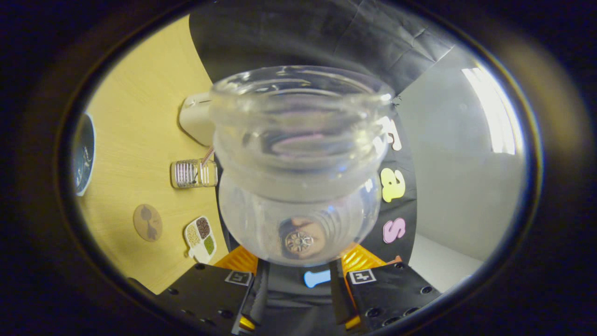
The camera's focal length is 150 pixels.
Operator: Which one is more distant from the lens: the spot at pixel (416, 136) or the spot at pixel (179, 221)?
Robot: the spot at pixel (416, 136)
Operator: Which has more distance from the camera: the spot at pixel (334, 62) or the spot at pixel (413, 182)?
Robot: the spot at pixel (413, 182)
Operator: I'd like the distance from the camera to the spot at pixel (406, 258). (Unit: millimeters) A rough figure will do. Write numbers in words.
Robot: eight hundred thirty-one millimetres
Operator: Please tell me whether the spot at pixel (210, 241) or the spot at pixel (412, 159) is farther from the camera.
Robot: the spot at pixel (412, 159)
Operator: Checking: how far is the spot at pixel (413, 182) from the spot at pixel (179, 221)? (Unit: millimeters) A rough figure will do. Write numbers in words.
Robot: one thousand four hundred twelve millimetres
